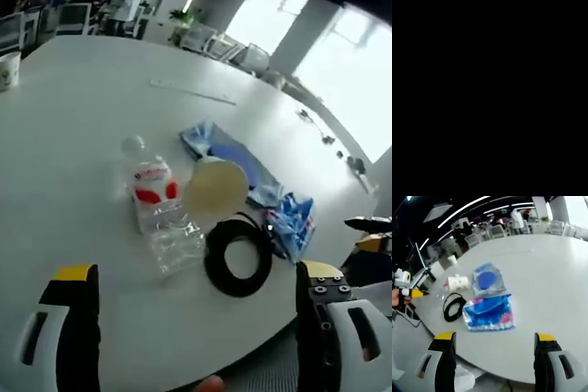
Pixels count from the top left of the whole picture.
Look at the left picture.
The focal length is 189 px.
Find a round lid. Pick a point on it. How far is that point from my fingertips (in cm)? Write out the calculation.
Where the fingertips would meet: pixel (188, 258), depth ≈ 12.4 cm
Round lid: pixel (216, 190), depth ≈ 21.0 cm
Forward = object depth - fingertip depth = 21.0 - 12.4 = 8.6 cm
Right of the fingertips ≈ 2.9 cm
Down from the fingertips ≈ -4.6 cm
Total distance = √(forward² + right² + down²) = √(8.6² + 2.9² + (-4.6)²) = 10.2 cm
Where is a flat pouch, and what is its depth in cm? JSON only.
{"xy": [223, 151], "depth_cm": 35.0}
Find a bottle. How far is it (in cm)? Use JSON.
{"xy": [159, 208], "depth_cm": 18.3}
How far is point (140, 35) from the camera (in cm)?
215.4
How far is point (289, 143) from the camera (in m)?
0.577
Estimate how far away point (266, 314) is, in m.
0.201
